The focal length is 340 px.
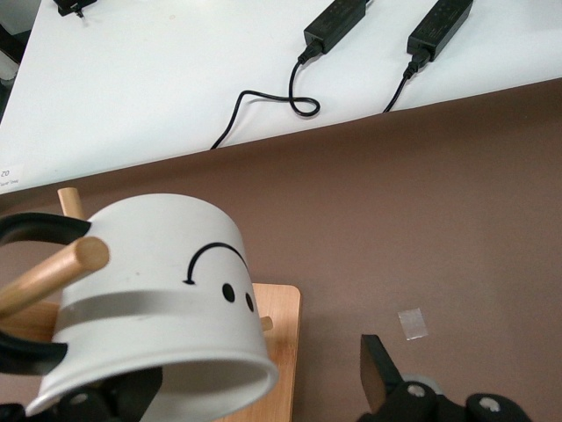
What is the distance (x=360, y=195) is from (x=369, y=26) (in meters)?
0.316

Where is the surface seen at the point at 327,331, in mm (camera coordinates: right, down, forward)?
(49, 132, 386)

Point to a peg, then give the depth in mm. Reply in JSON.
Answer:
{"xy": [54, 272], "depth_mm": 91}

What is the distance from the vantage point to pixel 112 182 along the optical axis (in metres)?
0.543

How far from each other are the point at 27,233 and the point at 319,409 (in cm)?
33.2

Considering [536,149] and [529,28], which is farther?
[529,28]

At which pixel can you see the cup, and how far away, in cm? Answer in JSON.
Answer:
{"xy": [157, 282], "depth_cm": 13.3}

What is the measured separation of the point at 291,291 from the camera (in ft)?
1.317

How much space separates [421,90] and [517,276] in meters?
0.283

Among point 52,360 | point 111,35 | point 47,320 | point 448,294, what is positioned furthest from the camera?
point 111,35

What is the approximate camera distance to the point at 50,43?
0.745 meters

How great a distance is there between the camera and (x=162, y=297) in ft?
0.430

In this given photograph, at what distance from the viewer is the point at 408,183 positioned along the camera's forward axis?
1.425 feet

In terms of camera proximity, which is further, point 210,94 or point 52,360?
point 210,94

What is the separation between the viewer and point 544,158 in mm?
409

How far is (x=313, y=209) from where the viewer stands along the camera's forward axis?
44.9cm

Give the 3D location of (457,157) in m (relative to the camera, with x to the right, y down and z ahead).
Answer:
(0.222, -0.073, 0.434)

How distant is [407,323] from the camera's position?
37.1 cm

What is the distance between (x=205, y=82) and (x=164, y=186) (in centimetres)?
20.8
